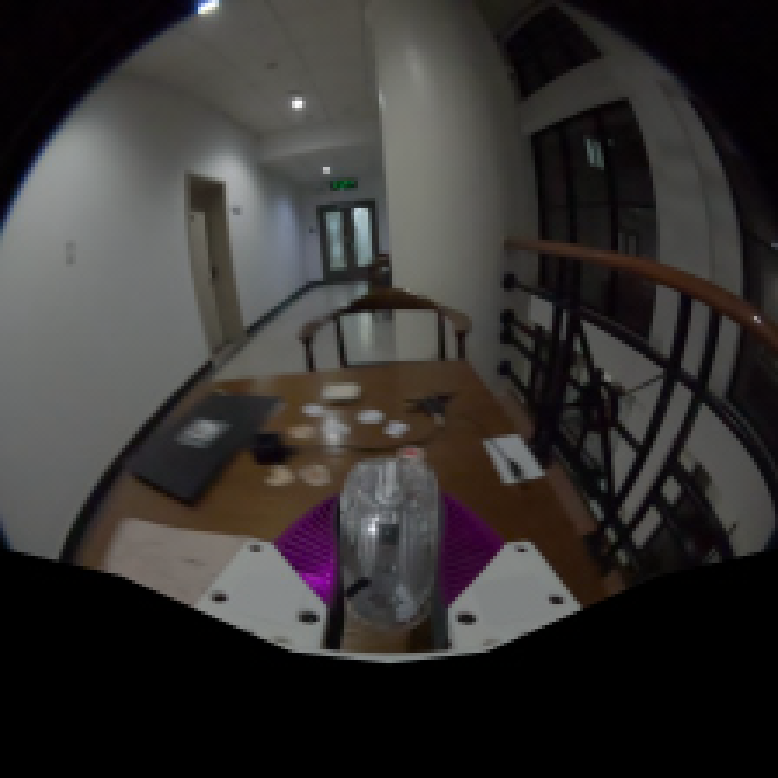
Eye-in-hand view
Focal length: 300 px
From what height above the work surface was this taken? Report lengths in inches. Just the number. 11.8
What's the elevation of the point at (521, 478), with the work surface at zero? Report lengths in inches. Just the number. 0.0
